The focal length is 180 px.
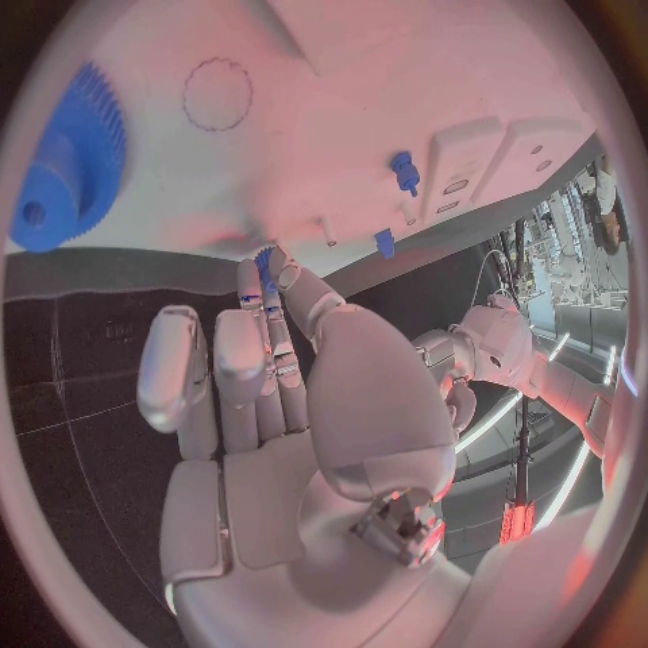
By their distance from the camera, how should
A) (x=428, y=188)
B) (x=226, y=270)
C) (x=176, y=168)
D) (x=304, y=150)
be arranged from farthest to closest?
(x=226, y=270), (x=428, y=188), (x=304, y=150), (x=176, y=168)

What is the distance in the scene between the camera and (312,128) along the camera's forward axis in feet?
0.20

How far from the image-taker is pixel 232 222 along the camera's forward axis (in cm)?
10.3

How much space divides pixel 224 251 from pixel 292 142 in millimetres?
93

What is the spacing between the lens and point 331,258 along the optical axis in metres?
0.24

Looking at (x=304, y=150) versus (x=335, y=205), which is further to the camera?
(x=335, y=205)

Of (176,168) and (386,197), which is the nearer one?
(176,168)

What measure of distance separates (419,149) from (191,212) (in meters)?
0.14

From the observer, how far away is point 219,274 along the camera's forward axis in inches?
6.54

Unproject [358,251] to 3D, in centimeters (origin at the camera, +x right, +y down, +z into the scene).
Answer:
(5.8, -8.1, 24.5)

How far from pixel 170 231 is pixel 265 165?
0.214 ft

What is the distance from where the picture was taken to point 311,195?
0.349 ft

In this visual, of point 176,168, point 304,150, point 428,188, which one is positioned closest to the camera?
point 176,168

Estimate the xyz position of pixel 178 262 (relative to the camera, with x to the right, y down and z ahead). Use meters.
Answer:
(-0.109, -0.038, 0.115)

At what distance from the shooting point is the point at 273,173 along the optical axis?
80mm

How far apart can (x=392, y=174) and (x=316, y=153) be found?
0.06 metres

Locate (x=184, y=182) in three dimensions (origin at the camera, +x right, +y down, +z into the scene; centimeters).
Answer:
(-6.1, -5.1, 6.0)

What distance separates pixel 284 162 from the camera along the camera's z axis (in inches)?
2.97

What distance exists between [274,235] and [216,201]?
0.06 metres

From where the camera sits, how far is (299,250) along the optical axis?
183mm

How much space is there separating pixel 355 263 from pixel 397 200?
16.5cm

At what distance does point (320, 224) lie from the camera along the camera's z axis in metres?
0.15
